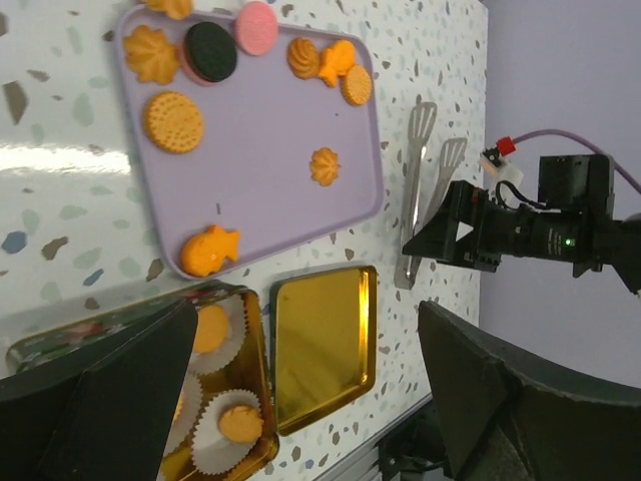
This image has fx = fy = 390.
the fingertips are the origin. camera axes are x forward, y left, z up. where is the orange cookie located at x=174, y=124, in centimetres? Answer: (16.2, 11.4, 12.0)
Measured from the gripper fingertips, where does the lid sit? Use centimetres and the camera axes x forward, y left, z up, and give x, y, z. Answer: (32.6, -0.5, -6.0)
